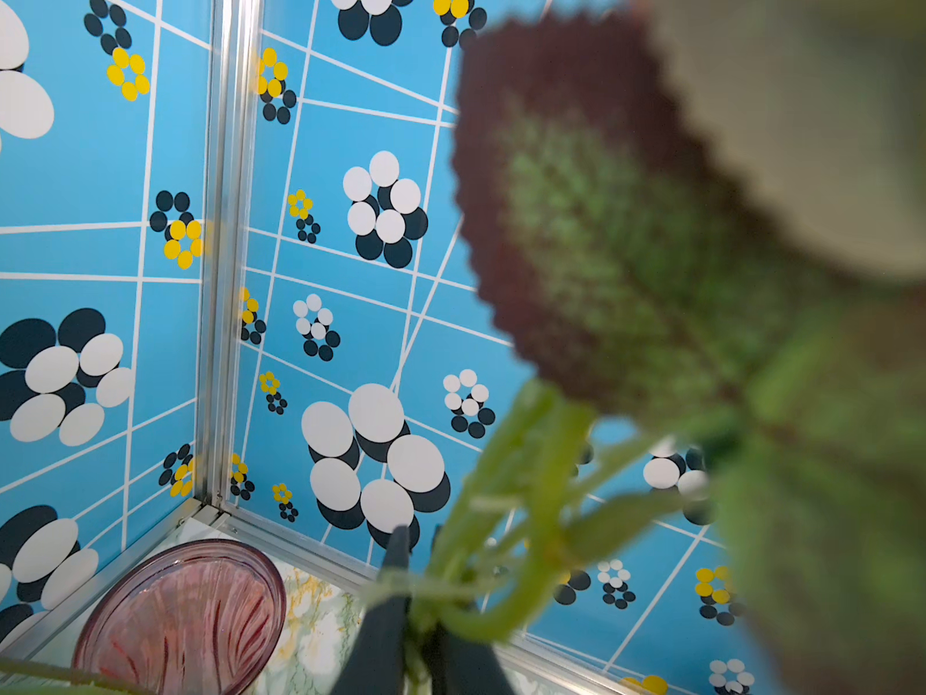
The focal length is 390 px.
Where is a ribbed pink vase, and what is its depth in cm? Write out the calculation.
Pixel: (180, 633)
Endpoints: (110, 590), (276, 643)
Apparent size = sqrt((276 - 110)**2 + (643 - 590)**2) = 174 px
True size ~ 9.9 cm
Depth = focal length * true size / apparent size = 390 * 9.9 / 174 = 22.2 cm
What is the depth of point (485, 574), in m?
0.074
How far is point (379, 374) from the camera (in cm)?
49.3
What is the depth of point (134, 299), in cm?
41.5
